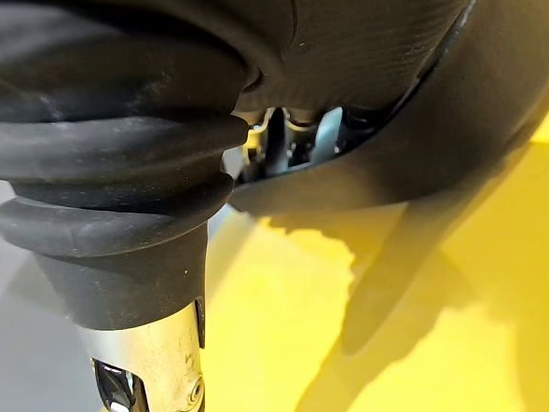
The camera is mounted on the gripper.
Question: Next, the distance between the spot at pixel (386,69) and the spot at pixel (23,95).
1. 1.0 inches 2. 3.0 inches 3. 2.1 inches 4. 1.5 inches
Answer: 2.

Question: i need the depth for the spot at pixel (527,386)
1. 2.6 inches 2. 4.7 inches
Answer: 1.

Question: how far is it the spot at pixel (527,386) to the spot at pixel (469,304)
1. 0.2 inches 2. 0.4 inches 3. 0.9 inches 4. 0.1 inches
Answer: 3.

Question: how far away is the spot at pixel (469,304) from the camera in this shot
1. 0.8 inches 2. 2.1 inches 3. 3.4 inches 4. 1.3 inches
Answer: 3.

Question: Camera distance of the spot at pixel (495,326)?
1. 3.1 inches 2. 18.7 inches 3. 10.2 inches 4. 5.6 inches
Answer: 1.

Question: Can you estimate how far the spot at pixel (125,374) is from the spot at pixel (541,336)?
1. 1.0 inches 2. 2.1 inches 3. 4.1 inches
Answer: 3.

Question: How far away from the viewer does the spot at pixel (541,336) sit?
1. 2.8 inches 2. 1.8 inches
Answer: 1.

Question: Which of the spot at pixel (386,69) and the spot at pixel (23,95) is the camera farther from?
1. the spot at pixel (386,69) 2. the spot at pixel (23,95)
Answer: 1.

